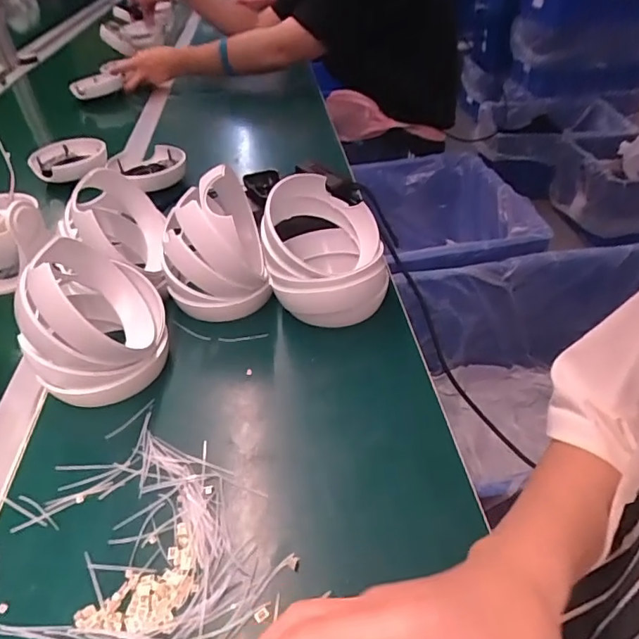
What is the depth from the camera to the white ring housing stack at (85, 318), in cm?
43.6
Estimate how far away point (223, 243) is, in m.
0.459
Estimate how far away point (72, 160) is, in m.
0.780
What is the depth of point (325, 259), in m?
0.447
